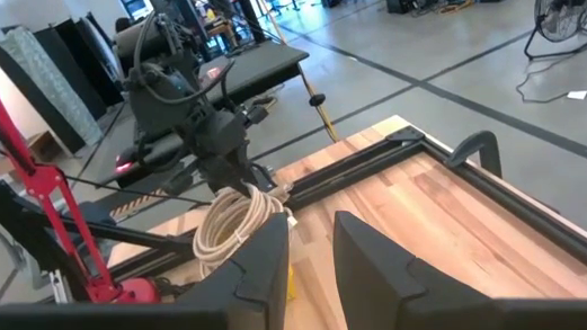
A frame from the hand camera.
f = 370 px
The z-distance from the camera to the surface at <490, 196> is 0.577 m.
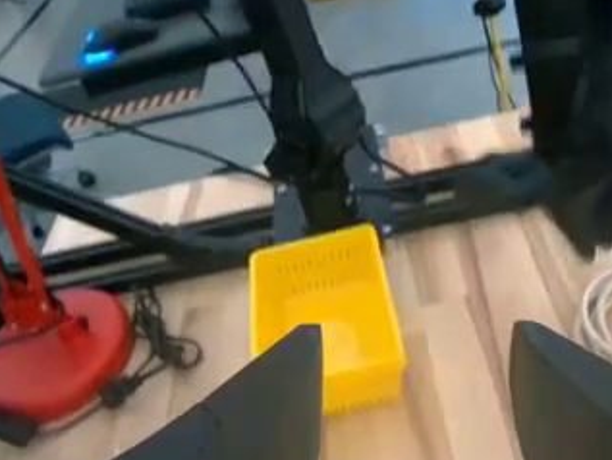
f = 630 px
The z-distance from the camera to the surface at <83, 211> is 0.616 m.
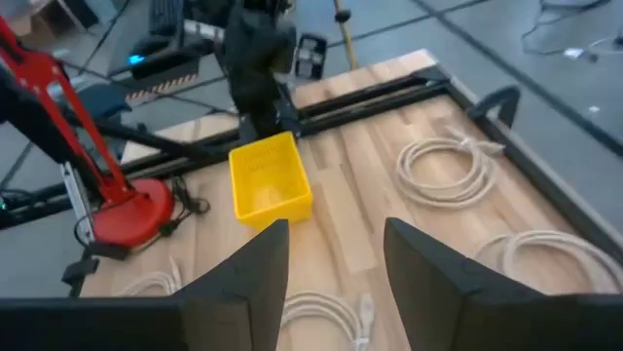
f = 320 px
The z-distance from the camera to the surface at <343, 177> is 0.551 m.
